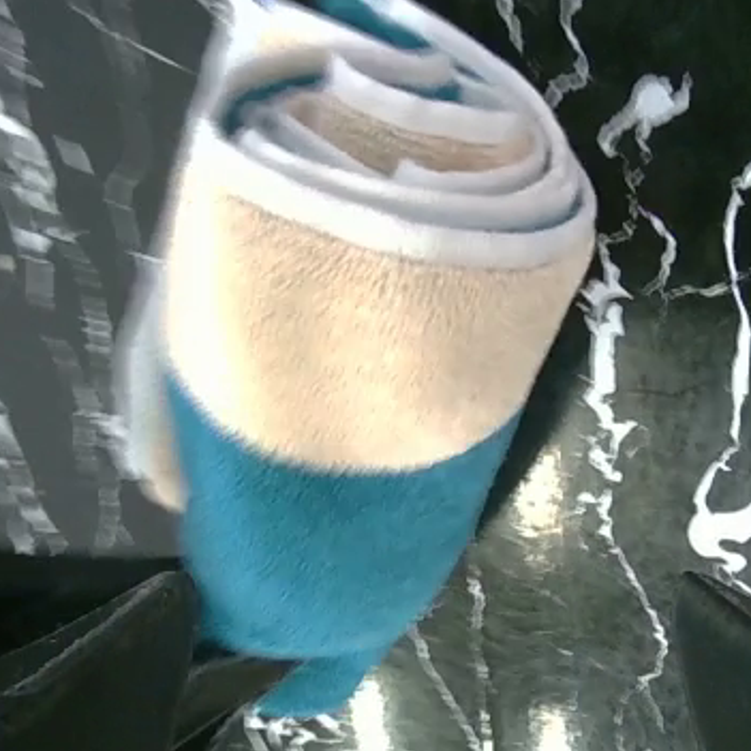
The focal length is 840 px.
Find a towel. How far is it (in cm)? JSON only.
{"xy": [373, 253], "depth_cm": 14.5}
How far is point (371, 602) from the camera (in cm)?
20.1
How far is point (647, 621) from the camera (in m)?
0.251
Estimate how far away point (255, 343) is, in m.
0.157
